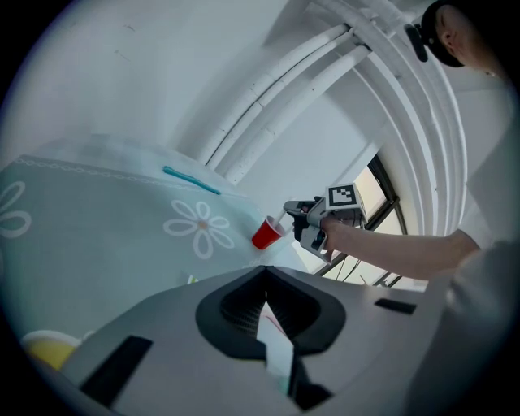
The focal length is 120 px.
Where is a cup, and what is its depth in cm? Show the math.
Pixel: (268, 233)
Edge pixels: (259, 227), (273, 241)
Size in the image = sqrt((273 - 259)**2 + (241 - 227)**2) = 20 px
True size ~ 5.1 cm
Distance = focal length * true size / size in the image = 120 * 5.1 / 20 = 30.6 cm
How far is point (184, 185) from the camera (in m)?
0.29
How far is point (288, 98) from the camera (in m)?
0.45
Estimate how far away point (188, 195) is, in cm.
27.9
